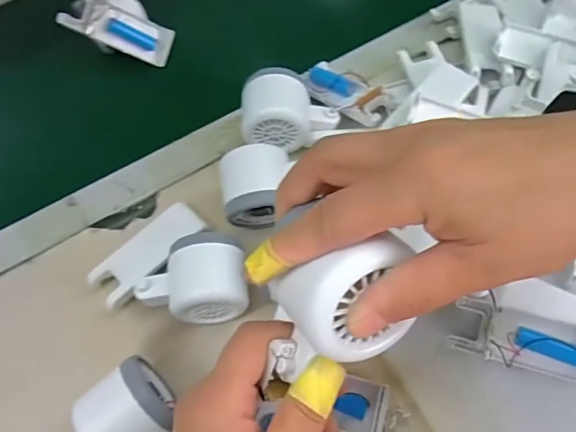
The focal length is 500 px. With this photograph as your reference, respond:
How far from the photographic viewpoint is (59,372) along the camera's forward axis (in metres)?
0.397

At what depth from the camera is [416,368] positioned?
1.296 feet

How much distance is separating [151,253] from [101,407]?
127 mm

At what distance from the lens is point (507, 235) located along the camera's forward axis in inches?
6.77

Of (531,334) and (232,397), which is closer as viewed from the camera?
(232,397)

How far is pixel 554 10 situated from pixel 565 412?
34.2 cm

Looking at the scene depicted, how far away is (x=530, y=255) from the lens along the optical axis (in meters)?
0.174

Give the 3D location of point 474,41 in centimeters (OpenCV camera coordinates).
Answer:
(16.8, -15.8, 45.2)

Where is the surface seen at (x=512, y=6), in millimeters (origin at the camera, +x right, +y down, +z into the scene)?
(213, -199, 475)

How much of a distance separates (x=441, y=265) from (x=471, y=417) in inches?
9.45

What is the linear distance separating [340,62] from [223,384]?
0.365m

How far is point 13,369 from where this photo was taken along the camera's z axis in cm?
39.5

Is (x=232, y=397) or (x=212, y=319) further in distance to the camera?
(x=212, y=319)

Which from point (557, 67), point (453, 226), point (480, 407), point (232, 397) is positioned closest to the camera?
point (453, 226)

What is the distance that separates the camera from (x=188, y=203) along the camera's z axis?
44.2cm

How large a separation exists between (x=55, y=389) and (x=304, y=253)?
29.8 centimetres

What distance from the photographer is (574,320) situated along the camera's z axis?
369 mm

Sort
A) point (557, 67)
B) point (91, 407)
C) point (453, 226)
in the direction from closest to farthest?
point (453, 226) → point (91, 407) → point (557, 67)

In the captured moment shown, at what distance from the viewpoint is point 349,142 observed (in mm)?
210

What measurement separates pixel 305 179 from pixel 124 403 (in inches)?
8.79

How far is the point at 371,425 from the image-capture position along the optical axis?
0.345 metres

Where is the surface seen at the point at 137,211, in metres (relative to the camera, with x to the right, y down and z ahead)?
(-0.133, -0.004, 0.444)
